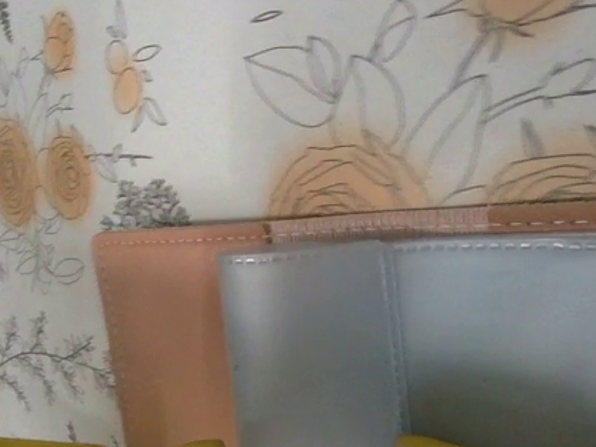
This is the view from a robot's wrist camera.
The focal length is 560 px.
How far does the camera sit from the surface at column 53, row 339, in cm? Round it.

about 20 cm

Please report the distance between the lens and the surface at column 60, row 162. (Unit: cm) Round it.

about 18 cm

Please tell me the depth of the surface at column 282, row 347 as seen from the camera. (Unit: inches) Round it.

about 4 in

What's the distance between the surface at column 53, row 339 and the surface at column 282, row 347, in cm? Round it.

about 12 cm

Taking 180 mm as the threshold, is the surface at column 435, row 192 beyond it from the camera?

no

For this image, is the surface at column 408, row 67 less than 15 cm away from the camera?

yes

